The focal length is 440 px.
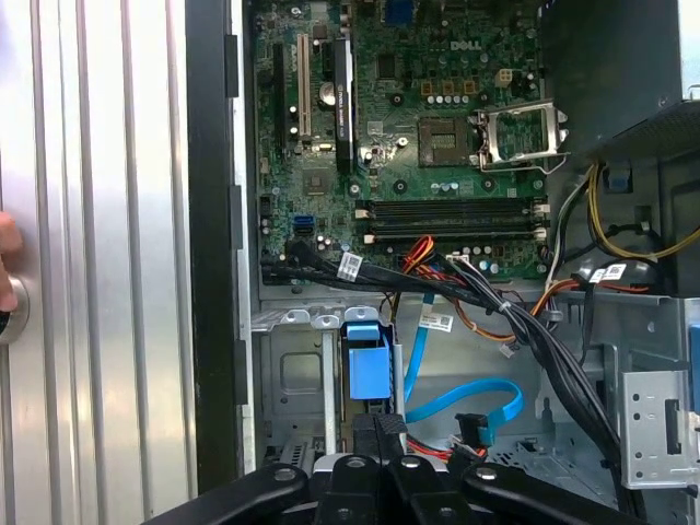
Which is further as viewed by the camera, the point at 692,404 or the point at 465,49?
the point at 465,49

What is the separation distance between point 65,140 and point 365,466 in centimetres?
40.7

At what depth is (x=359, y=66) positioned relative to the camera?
0.373 metres

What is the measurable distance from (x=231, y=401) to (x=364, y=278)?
125 millimetres

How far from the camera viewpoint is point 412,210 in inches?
14.21

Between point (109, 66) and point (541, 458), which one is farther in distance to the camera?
point (109, 66)

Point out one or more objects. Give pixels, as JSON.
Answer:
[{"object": "light blue ribbon cable", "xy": [473, 386]}]

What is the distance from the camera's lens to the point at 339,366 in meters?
0.231

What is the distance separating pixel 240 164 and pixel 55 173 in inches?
10.53

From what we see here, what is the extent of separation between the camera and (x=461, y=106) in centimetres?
37.2

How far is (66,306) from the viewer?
1.253 ft

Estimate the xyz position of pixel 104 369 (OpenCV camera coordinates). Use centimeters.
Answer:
(-21.5, 9.0, 38.2)

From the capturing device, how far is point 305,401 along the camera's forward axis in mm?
377

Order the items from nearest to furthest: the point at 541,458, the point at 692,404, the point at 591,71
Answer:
the point at 692,404
the point at 591,71
the point at 541,458

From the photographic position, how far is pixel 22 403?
379mm

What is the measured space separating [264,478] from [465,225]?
29.3cm

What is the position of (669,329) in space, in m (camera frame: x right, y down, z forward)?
(0.178, 0.034, 0.236)

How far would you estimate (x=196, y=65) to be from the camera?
20.9 centimetres
